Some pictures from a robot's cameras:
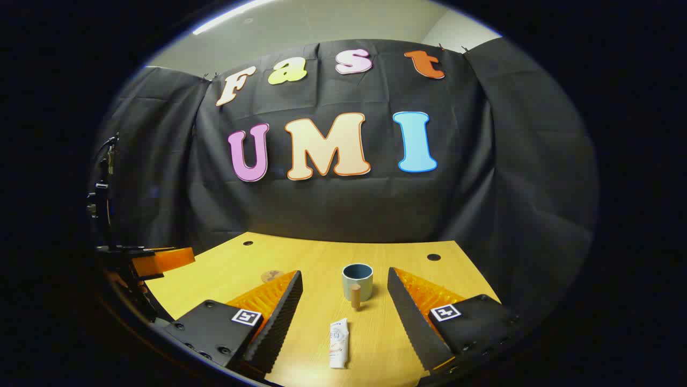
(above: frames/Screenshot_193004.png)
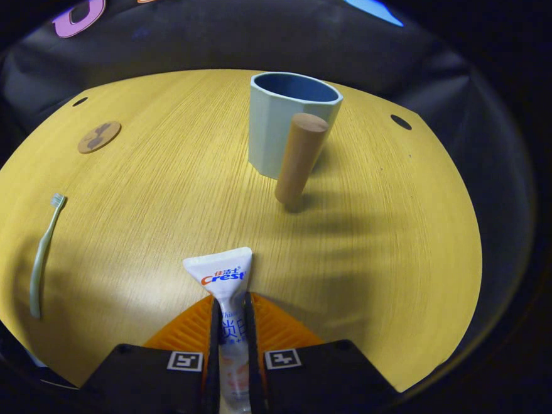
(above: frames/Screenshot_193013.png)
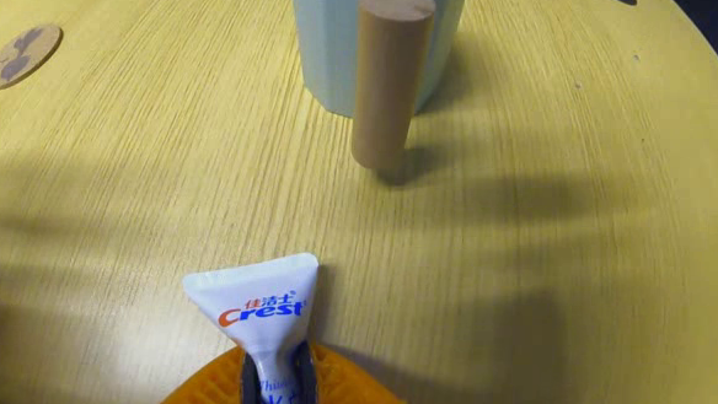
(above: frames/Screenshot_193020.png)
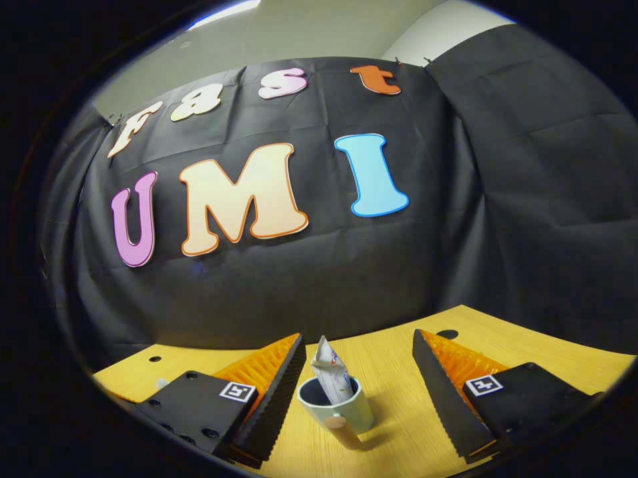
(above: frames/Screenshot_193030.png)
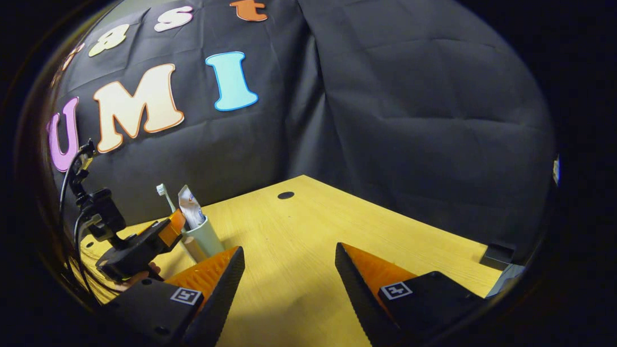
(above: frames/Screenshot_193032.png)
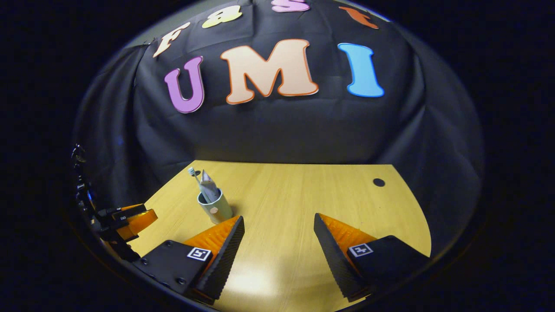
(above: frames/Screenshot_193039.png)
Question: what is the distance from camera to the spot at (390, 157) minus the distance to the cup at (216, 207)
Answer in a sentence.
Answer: Relative to the cup at (216, 207), the spot at (390, 157) is further back by 20.5 centimetres.

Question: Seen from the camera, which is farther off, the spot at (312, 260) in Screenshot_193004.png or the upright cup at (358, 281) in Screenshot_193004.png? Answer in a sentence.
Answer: When the spot at (312, 260) in Screenshot_193004.png and the upright cup at (358, 281) in Screenshot_193004.png are compared by camera distance, the farther is the spot at (312, 260) in Screenshot_193004.png.

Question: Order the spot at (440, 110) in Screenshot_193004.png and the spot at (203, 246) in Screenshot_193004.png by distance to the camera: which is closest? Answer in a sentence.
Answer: Of the spot at (203, 246) in Screenshot_193004.png and the spot at (440, 110) in Screenshot_193004.png, the one nearer the lens is the spot at (440, 110) in Screenshot_193004.png.

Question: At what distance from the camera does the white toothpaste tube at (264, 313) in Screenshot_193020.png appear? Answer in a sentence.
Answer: Looking through the camera, the white toothpaste tube at (264, 313) in Screenshot_193020.png is about 12.5 centimetres away.

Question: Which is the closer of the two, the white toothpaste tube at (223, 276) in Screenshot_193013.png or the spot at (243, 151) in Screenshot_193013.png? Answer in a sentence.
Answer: Between the white toothpaste tube at (223, 276) in Screenshot_193013.png and the spot at (243, 151) in Screenshot_193013.png, the one closer to the camera is the white toothpaste tube at (223, 276) in Screenshot_193013.png.

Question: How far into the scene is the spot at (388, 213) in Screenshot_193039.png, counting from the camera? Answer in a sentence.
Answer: Measured from the camera, the spot at (388, 213) in Screenshot_193039.png is 31.8 centimetres away.

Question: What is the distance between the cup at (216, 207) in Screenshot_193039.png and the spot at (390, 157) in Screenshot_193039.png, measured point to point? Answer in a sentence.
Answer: In the real scene, the cup at (216, 207) in Screenshot_193039.png and the spot at (390, 157) in Screenshot_193039.png are separated by 77.8 centimetres, point to point.

